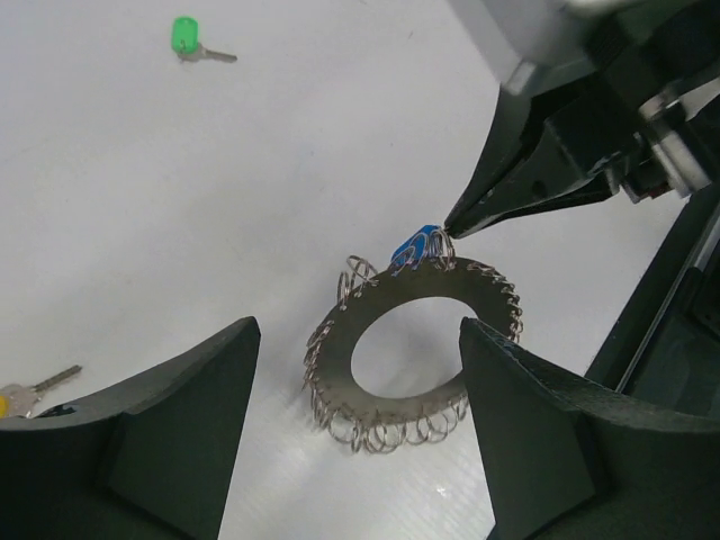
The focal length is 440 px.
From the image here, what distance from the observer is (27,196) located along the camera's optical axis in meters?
0.324

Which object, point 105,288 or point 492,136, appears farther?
point 105,288

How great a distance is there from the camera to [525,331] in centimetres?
36.8

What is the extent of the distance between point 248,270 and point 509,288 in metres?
0.190

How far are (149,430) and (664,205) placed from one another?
21.08 inches

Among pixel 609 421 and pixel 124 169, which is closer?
pixel 609 421

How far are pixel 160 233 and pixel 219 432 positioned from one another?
0.262 metres

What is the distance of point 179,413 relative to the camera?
0.289 ft

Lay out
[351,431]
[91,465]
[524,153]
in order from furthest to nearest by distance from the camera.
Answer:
[351,431] → [524,153] → [91,465]

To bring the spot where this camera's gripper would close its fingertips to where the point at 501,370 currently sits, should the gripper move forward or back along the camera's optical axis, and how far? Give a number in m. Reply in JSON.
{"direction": "back", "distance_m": 0.041}

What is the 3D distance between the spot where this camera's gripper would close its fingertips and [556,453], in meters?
0.081

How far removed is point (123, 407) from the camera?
7.5 centimetres

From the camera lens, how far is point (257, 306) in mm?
328

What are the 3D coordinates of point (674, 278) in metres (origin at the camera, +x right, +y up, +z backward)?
(0.306, -0.001, -0.429)

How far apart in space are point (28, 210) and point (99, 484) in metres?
0.340

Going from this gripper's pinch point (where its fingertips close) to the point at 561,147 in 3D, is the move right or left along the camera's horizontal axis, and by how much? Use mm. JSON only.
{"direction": "right", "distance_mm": 66}

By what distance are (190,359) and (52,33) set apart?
435 mm

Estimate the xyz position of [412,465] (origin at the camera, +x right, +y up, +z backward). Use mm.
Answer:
(35, -131, -306)

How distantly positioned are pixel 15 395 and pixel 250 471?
15.3 centimetres

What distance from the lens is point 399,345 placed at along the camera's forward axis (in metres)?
0.338

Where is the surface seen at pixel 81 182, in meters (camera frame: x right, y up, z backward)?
(-0.217, 0.073, -0.337)

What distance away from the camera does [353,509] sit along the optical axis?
0.287 meters

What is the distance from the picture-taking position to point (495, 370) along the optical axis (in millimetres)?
114

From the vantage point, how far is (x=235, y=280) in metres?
0.332

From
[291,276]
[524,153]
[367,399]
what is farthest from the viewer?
[291,276]

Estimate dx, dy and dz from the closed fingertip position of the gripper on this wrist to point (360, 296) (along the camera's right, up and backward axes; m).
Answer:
(0.001, 0.006, -0.096)

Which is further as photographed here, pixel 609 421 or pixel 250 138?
pixel 250 138
